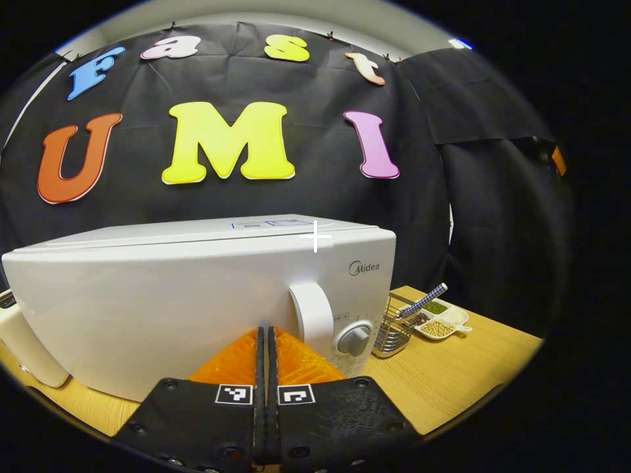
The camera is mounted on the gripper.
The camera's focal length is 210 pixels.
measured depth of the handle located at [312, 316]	124 mm
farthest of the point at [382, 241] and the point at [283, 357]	the point at [382, 241]
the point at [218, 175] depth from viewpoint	455 mm
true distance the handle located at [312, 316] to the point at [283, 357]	36 mm
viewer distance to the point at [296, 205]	550 mm
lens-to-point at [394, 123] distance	677 mm
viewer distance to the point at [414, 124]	701 mm
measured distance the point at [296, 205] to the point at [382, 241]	406 mm
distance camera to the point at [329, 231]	172 mm
